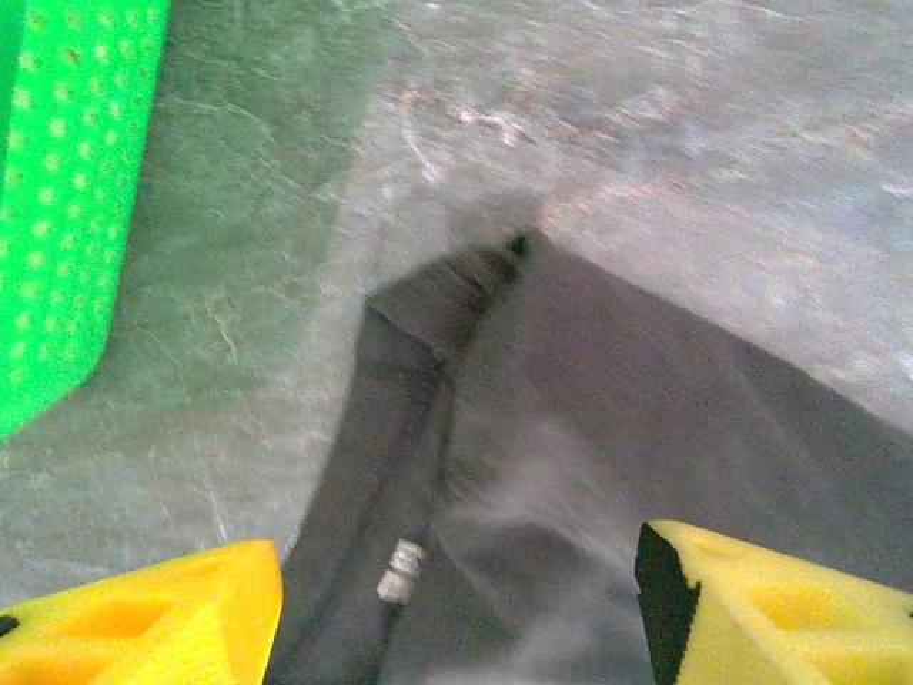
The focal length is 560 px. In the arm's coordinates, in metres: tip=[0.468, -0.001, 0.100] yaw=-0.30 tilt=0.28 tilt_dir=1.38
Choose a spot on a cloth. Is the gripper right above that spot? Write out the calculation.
Cloth: at (539, 407)
Where the gripper would land: (467, 404)
Error right in the picture ≈ 0.022 m
Error up in the picture ≈ -0.001 m
Picture right, in the arm's axes = (cos(yaw), sin(yaw)) = (cos(-0.30), sin(-0.30)) = (0.955, -0.296)
Picture up, in the arm's axes = (-sin(yaw), cos(yaw)) = (0.296, 0.955)
Move = error right * picture right + error up * picture up = 0.022 * (0.955, -0.296) + (-0.001) * (0.296, 0.955) = (0.021, -0.007) m
Target = tip + move = (0.468, -0.001) + (0.021, -0.007) = (0.489, -0.008) m
Distance to move = sqrt(0.021^2 + (-0.007)^2) = 0.022 m
Lined up (within 0.02 m)? 0.022 >= 0.02, so no
